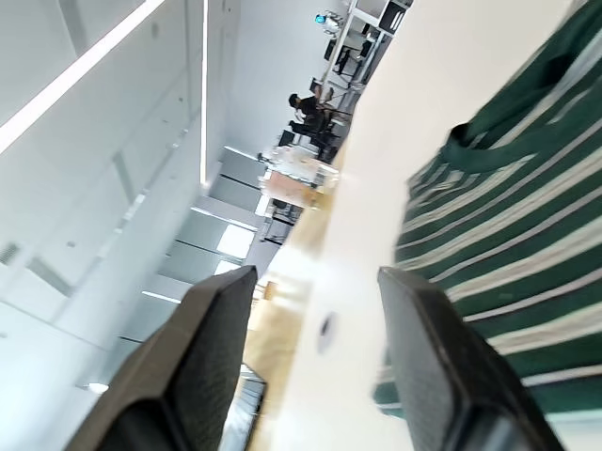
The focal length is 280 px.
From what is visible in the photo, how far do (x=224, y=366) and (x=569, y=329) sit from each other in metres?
0.151

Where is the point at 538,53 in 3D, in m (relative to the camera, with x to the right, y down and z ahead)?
(0.157, -0.131, 0.191)

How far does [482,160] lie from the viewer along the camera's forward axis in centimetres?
21.6

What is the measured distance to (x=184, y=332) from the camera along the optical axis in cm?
6.0

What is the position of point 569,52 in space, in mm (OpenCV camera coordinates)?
(161, -119, 170)

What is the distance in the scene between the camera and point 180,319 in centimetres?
6.4

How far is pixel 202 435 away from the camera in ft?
0.211

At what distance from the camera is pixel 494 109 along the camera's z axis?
0.217m

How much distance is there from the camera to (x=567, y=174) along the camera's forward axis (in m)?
0.154

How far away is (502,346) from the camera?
0.503ft

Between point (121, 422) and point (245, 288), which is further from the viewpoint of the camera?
point (245, 288)

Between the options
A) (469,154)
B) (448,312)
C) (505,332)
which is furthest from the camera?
(469,154)

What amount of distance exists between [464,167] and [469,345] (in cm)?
21.7

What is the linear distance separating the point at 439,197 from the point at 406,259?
6.3cm

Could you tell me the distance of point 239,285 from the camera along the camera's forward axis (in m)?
0.082

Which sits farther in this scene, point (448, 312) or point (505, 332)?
point (505, 332)

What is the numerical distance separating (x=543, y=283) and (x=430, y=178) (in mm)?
163

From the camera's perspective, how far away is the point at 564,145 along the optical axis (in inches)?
6.31

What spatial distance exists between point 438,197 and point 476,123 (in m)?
0.065

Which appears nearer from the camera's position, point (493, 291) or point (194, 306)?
point (194, 306)

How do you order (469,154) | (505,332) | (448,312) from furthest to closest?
(469,154)
(505,332)
(448,312)

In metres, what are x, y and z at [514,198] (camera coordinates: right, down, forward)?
(0.131, -0.029, 0.181)

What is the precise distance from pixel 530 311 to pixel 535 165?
91mm
